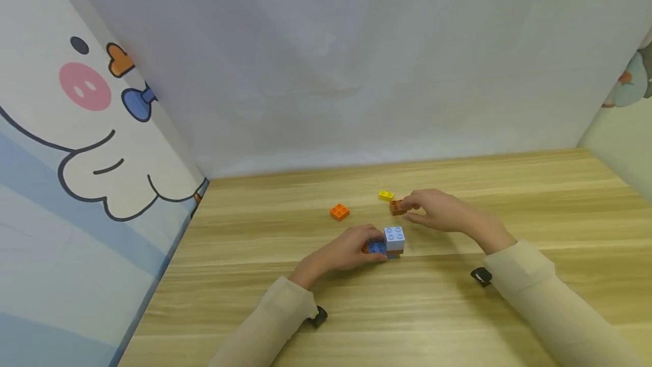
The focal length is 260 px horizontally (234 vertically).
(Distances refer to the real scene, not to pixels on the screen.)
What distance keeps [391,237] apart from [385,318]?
0.145 m

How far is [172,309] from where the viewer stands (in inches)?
19.02

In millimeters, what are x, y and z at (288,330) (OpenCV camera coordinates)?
(-60, 231, 371)

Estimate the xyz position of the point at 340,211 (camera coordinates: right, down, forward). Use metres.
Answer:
(0.023, 0.066, 0.586)

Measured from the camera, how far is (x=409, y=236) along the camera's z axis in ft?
1.804

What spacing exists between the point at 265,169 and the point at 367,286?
42.4cm

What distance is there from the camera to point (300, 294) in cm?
38.5

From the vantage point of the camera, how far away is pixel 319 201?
24.92 inches

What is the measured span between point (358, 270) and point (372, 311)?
90mm

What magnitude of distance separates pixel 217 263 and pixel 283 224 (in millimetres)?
162

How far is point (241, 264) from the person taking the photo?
533 mm

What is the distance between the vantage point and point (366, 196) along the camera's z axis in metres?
0.624

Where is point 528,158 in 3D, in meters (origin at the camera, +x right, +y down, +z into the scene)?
(0.454, -0.066, 0.595)

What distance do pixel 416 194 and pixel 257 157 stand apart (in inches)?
16.46

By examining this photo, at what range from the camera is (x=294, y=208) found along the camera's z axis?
628 mm

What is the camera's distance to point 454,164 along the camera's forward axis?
0.622 m

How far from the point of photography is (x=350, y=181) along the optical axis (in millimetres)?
659
